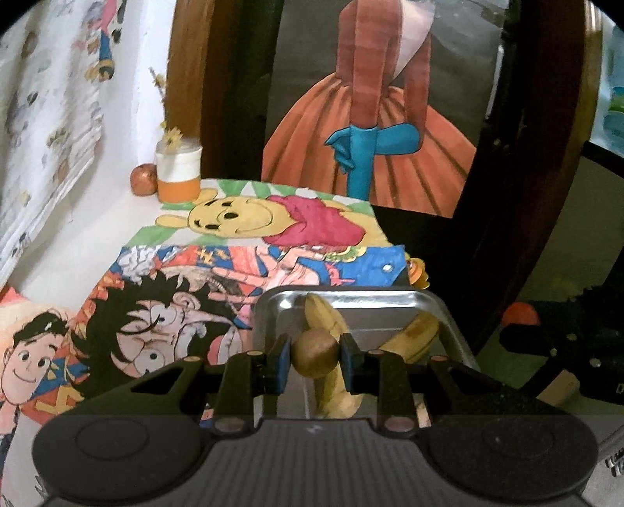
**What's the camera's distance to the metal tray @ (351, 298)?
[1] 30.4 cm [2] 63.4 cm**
1

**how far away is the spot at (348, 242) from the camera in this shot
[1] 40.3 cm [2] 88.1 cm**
1

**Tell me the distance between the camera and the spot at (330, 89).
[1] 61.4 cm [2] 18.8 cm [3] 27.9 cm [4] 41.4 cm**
1

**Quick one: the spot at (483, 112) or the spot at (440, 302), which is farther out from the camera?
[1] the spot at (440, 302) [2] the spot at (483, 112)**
2

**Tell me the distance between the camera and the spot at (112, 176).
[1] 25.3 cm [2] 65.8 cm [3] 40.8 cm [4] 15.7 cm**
3

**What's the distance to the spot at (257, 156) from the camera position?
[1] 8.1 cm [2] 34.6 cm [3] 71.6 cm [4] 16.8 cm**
3

